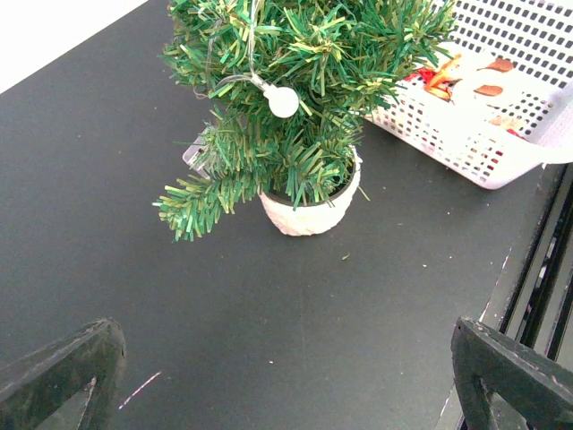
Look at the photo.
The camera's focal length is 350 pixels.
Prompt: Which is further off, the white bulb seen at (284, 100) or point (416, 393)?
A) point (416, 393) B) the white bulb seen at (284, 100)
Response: A) point (416, 393)

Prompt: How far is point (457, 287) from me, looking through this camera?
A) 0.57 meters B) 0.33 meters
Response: B) 0.33 meters

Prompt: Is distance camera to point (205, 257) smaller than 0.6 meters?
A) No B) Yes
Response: B) Yes

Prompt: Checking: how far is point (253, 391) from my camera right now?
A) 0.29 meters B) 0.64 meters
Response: A) 0.29 meters

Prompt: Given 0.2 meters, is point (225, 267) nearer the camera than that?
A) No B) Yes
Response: A) No

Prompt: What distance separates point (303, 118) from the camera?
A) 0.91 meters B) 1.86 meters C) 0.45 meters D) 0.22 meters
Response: D) 0.22 meters

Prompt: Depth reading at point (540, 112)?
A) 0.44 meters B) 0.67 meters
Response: A) 0.44 meters

